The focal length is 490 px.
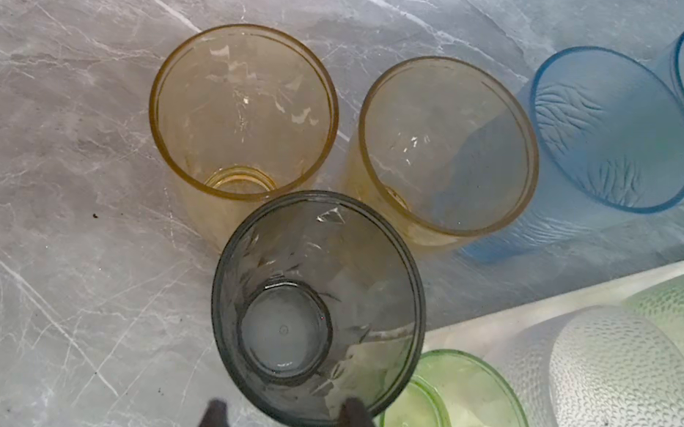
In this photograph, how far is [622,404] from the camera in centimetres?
25.3

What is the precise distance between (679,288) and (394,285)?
17.3cm

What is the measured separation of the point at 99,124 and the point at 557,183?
29.3cm

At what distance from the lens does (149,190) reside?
33.0 centimetres

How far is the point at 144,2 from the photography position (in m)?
0.369

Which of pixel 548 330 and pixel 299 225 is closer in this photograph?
pixel 299 225

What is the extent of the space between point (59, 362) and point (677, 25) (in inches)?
22.52

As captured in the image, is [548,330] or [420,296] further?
[548,330]

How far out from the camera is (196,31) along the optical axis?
0.372 meters

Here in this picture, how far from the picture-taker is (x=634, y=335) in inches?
10.40

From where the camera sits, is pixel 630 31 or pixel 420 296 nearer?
pixel 420 296

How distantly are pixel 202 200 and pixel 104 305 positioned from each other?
0.485 feet

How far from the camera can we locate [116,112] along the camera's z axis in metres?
0.339

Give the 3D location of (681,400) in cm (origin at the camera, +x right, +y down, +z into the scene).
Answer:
(15.4, 7.8, 26.0)

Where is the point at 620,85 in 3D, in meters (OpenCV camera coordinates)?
(0.145, -0.065, 0.272)

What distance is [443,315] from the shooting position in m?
0.352

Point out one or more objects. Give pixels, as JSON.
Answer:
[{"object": "smoky grey glass", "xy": [317, 296]}]

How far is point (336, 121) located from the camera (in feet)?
0.707
